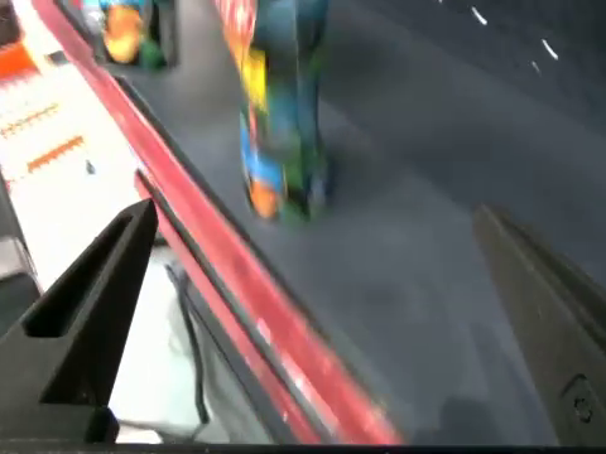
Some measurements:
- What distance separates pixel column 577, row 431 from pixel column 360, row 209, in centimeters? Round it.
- 24 cm
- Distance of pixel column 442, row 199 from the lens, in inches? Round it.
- 13 in
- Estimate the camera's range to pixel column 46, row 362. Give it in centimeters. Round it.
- 7 cm
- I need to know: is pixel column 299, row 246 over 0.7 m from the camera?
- No
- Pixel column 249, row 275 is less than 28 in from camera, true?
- Yes
